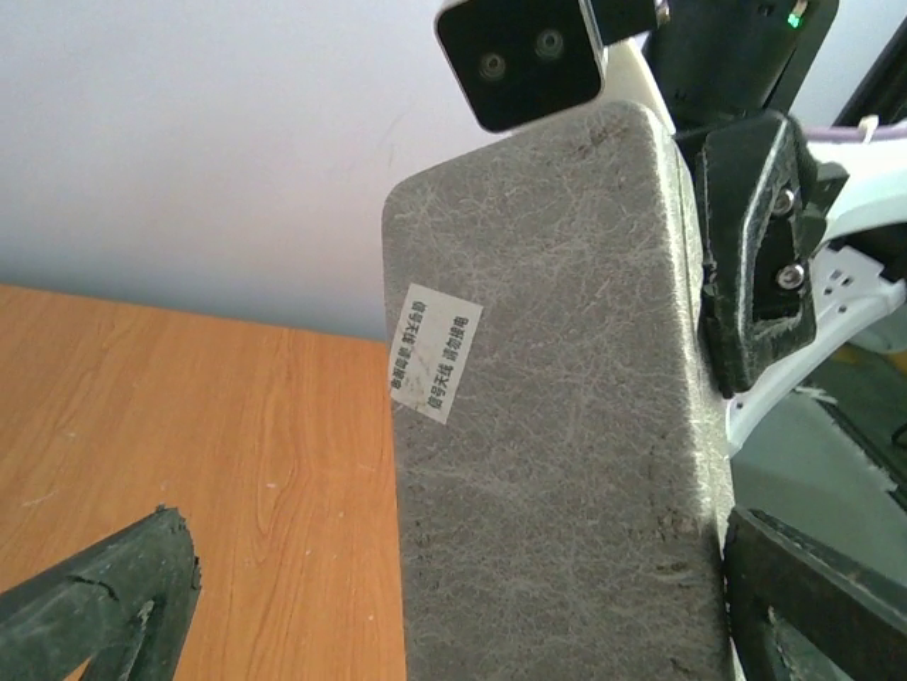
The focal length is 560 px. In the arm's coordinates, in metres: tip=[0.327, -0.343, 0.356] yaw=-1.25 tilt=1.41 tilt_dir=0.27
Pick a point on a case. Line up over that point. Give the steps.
Case: at (553, 426)
Spot straight below the gripper: (421, 625)
Error right in the image ≈ 0.014 m
Error up in the image ≈ 0.016 m
Image right, in the arm's axes = (cos(yaw), sin(yaw)) = (cos(-1.25), sin(-1.25)) = (0.315, -0.949)
Image up, in the arm's axes = (-sin(yaw), cos(yaw)) = (0.949, 0.315)
Move = error right × image right + error up × image up = 0.014 × (0.315, -0.949) + 0.016 × (0.949, 0.315) = (0.020, -0.008) m
New position = tip + move = (0.327, -0.343) + (0.020, -0.008) = (0.347, -0.351) m
Distance to move = √(0.020² + (-0.008)²) = 0.022 m
Lined up before moving (within 0.02 m)? 0.022 ≥ 0.02, so no
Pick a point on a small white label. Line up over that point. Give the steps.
Small white label: at (435, 352)
Spot straight below the gripper: (421, 625)
Error right in the image ≈ -0.008 m (measured parallel to the ground, though from here the point appears right of the landing spot)
Error up in the image ≈ 0.035 m
Image right, in the arm's axes = (cos(yaw), sin(yaw)) = (cos(-1.25), sin(-1.25)) = (0.315, -0.949)
Image up, in the arm's axes = (-sin(yaw), cos(yaw)) = (0.949, 0.315)
Move = error right × image right + error up × image up = -0.008 × (0.315, -0.949) + 0.035 × (0.949, 0.315) = (0.031, 0.019) m
New position = tip + move = (0.327, -0.343) + (0.031, 0.019) = (0.358, -0.324) m
Distance to move = √(0.031² + 0.019²) = 0.036 m
Lined up before moving (within 0.02 m)? 0.036 ≥ 0.02, so no
